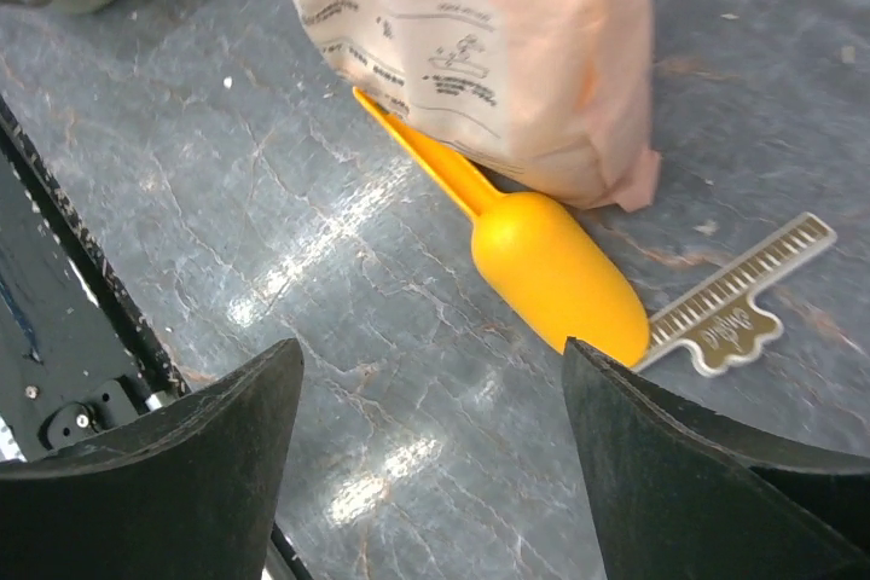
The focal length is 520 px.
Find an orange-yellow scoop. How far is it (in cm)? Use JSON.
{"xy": [544, 265], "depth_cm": 27.0}
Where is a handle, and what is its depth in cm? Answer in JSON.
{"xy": [467, 186], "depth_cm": 31.2}
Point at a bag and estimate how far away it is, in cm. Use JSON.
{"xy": [512, 77], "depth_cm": 18.4}
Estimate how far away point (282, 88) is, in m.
0.353
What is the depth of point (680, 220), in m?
0.296
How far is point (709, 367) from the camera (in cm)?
27.3
